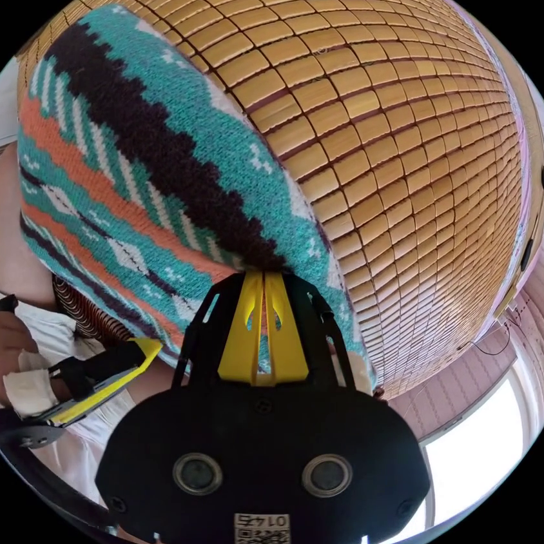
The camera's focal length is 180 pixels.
Seen from the camera, the surface at [359, 309] lies at a depth of twenty-five centimetres.
Subtracting the depth of the surface at [272, 120] from that of the surface at [320, 209] gives five centimetres.
Seen from the camera, the surface at [205, 398] lies at a depth of five centimetres.
In camera coordinates, the surface at [423, 262] has a depth of twenty-two centimetres.
As the crow flies, the surface at [272, 120] to the surface at [205, 398] is eighteen centimetres.
Seen from the camera, the surface at [343, 170] lies at a depth of fifteen centimetres.
